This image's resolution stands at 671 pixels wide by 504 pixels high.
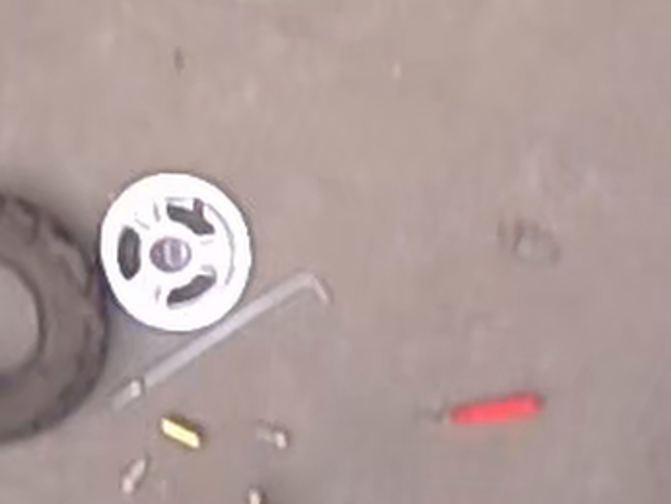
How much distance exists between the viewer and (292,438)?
1.18 meters

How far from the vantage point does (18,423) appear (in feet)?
3.85

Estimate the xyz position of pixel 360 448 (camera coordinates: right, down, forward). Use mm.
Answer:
(19, 150, 1171)

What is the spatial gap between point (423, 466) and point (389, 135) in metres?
0.25

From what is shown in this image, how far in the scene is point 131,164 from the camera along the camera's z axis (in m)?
1.19

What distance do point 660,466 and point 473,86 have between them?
1.048 feet

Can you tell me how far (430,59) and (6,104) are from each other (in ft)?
1.07

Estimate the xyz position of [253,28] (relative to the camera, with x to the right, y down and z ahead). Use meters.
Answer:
(-0.059, -0.165, 1.159)

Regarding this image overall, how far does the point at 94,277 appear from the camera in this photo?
1176mm

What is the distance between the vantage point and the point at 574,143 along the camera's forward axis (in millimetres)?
1128

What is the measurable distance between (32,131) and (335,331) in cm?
27.6

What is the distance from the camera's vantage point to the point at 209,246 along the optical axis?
1171mm

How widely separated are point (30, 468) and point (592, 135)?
1.639ft

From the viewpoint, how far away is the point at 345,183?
3.806 feet

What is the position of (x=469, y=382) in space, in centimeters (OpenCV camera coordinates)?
(10.2, 9.9, 115.6)

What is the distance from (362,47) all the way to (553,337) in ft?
0.85

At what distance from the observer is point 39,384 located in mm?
1167

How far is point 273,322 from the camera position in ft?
3.85
